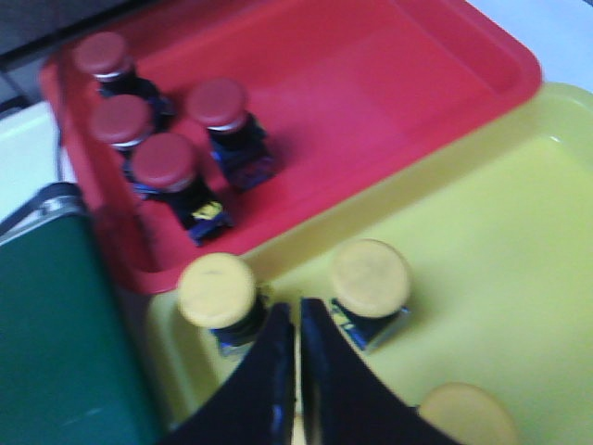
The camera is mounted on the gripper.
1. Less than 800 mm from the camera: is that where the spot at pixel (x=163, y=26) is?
Yep.
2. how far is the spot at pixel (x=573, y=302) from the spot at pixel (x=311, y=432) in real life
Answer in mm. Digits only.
244
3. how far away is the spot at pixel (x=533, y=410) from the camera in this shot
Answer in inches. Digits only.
10
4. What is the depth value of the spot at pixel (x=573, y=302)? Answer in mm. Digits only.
267
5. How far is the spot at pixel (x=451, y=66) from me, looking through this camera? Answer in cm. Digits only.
37
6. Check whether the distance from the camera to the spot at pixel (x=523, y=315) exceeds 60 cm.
Nope.
